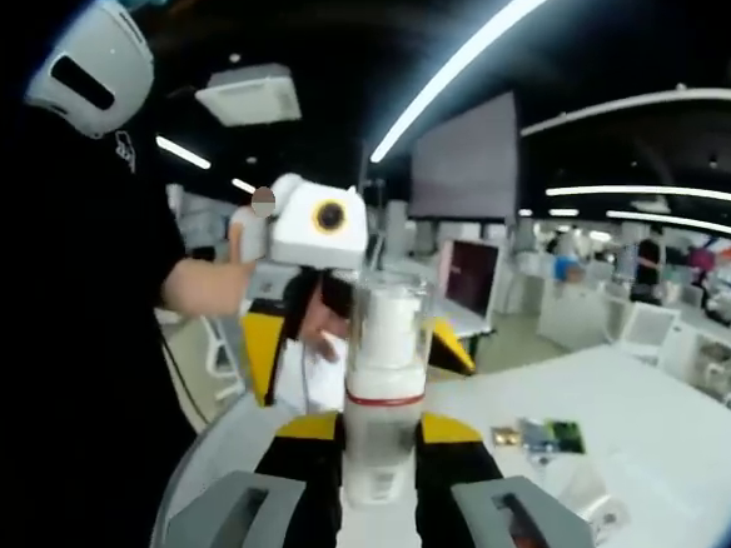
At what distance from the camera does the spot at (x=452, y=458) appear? The depth is 2.6 inches.
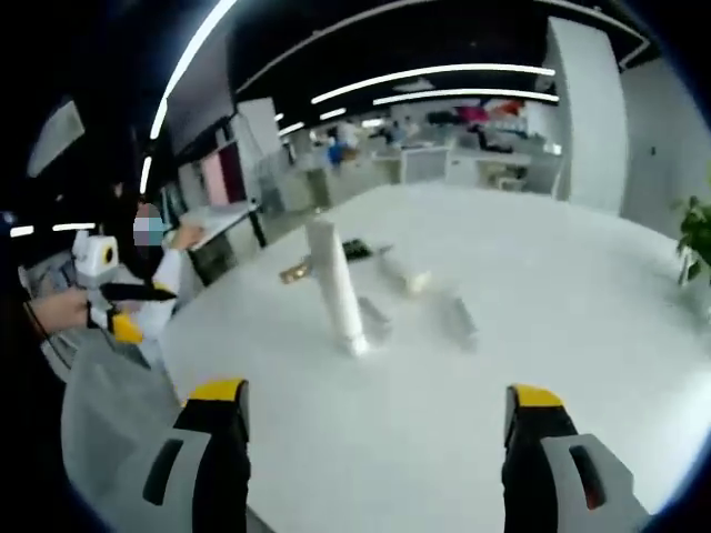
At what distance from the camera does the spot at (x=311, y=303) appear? The depth is 16.7 inches.
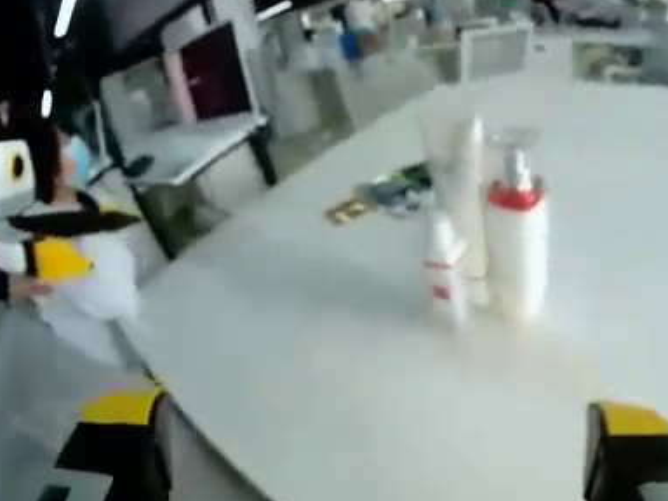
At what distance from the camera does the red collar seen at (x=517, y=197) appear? The depth is 9.1 inches.
